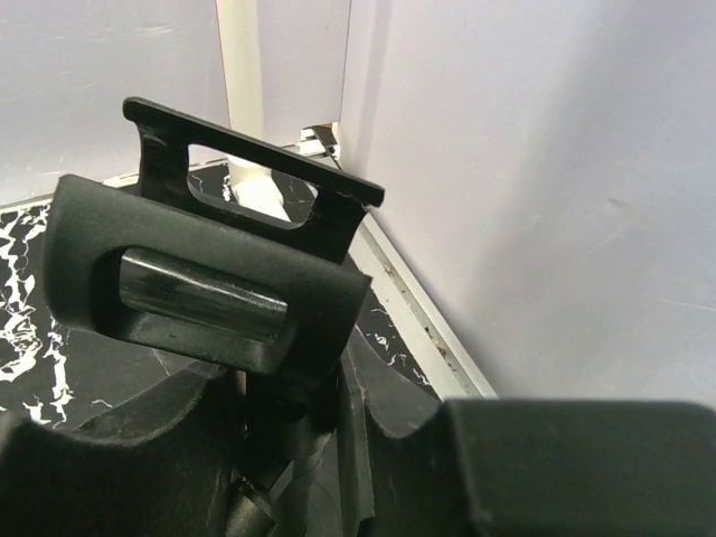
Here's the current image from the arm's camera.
The real-world distance between the point at (519, 178) and the point at (286, 313) is approximately 23 centimetres.
The straight-line distance between the black holder at (210, 280) and the point at (672, 265) is 20 centimetres.
The distance from the camera to the point at (63, 328) is 31 centimetres.
Of the point at (465, 235) and the black holder at (210, 280), the shallower in depth is the black holder at (210, 280).
The point at (672, 265) appears at a camera distance of 21 centimetres.
From the viewpoint of this photo, the point at (141, 291) is 7 centimetres away.
The range offset of the point at (519, 178) beyond the point at (286, 313) is 20 centimetres.
